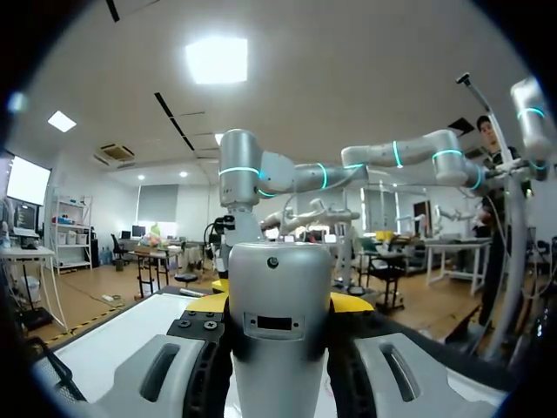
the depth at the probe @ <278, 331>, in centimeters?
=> It's roughly 6.9 centimeters from the lens.
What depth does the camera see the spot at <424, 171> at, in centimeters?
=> It's 383.1 centimeters away.
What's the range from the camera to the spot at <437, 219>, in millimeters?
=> 2663 millimeters.
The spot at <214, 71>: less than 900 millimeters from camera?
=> No
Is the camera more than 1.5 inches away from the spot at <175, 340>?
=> Yes
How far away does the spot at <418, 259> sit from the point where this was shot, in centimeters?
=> The spot at <418, 259> sits about 356.1 centimeters away.
